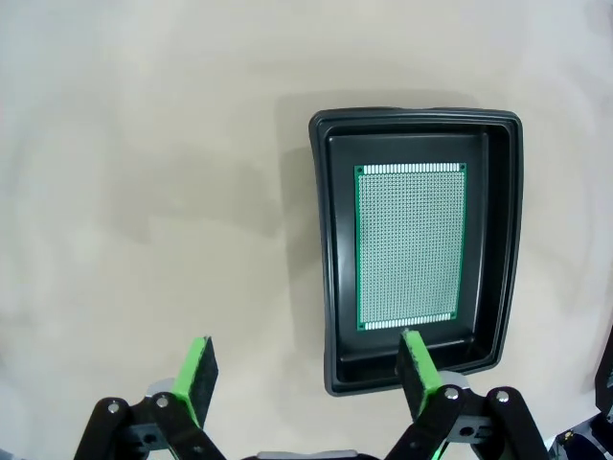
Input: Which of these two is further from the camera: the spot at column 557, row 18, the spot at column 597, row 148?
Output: spot at column 597, row 148
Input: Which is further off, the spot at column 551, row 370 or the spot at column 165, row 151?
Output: spot at column 551, row 370
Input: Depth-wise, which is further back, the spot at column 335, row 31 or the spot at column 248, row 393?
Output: spot at column 248, row 393
